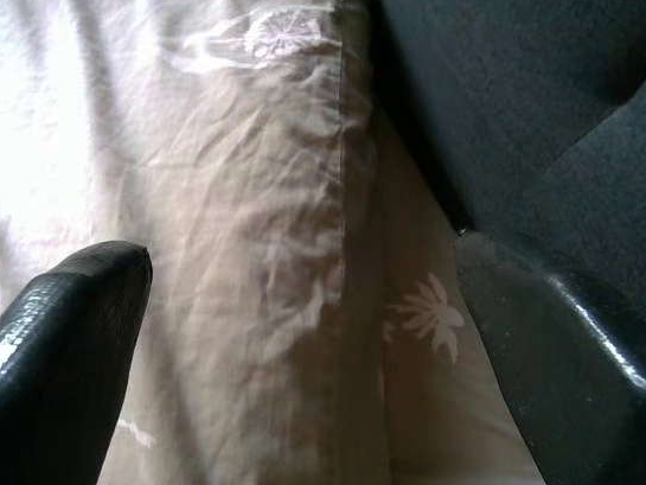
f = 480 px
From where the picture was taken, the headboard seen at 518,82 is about 29.0 centimetres away.
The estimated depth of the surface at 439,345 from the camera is 35.7 centimetres.
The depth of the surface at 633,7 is 21.0 centimetres.
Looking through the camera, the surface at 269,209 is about 25.7 centimetres away.
